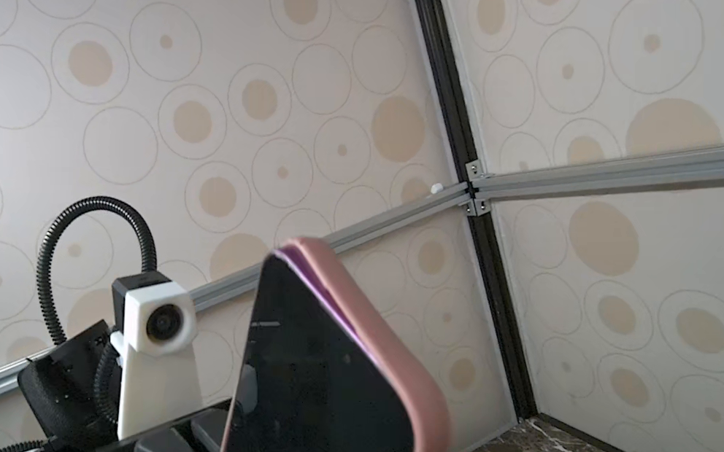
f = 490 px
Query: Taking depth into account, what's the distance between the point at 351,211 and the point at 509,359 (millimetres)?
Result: 420 mm
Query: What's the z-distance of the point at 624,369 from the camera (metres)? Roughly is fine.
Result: 0.80 m
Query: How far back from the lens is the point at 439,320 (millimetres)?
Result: 938 mm
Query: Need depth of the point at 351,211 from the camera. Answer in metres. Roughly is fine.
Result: 0.86 m
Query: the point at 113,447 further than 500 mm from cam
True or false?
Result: false
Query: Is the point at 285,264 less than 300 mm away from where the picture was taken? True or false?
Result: true
